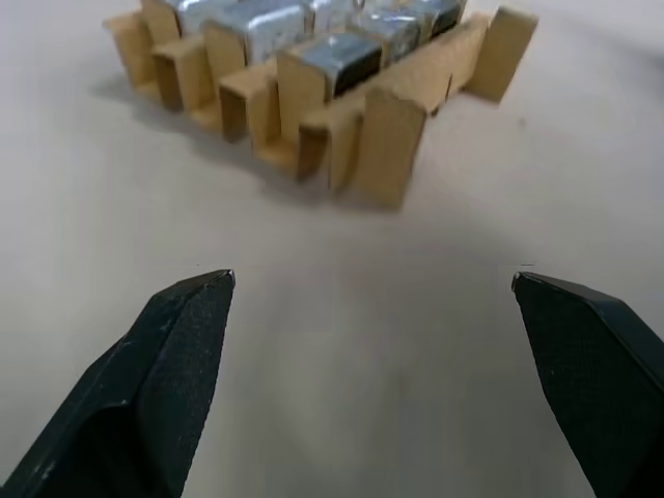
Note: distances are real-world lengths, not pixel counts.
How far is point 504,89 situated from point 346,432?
0.215 meters

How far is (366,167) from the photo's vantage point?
0.536 feet

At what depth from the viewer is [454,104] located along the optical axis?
9.52 inches

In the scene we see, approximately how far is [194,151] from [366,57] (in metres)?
0.086

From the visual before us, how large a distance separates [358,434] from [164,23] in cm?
19.3

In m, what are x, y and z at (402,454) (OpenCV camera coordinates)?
(0.018, 0.053, 0.106)

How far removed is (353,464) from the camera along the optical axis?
0.103m

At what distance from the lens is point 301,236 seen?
156mm

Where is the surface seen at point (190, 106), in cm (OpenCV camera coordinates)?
(-6.5, -6.7, 18.8)

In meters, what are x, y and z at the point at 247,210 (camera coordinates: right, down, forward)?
(-0.033, -0.016, 0.162)

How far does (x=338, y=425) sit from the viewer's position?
0.358 feet

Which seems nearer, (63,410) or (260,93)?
(63,410)

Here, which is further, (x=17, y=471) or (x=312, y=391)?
(x=312, y=391)

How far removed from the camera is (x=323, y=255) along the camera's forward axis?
15.0 centimetres

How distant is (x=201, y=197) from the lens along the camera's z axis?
16.4 centimetres

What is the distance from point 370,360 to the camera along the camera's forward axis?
0.123m

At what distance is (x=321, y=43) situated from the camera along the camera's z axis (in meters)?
0.170

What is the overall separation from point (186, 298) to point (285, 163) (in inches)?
4.32

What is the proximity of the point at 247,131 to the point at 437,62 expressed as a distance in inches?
3.93

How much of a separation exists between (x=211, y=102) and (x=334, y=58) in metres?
0.066

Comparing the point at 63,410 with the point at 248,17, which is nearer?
the point at 63,410

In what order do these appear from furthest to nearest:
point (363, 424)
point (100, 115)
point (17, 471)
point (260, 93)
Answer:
point (100, 115) > point (260, 93) > point (363, 424) > point (17, 471)

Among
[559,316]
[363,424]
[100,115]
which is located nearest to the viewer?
[559,316]
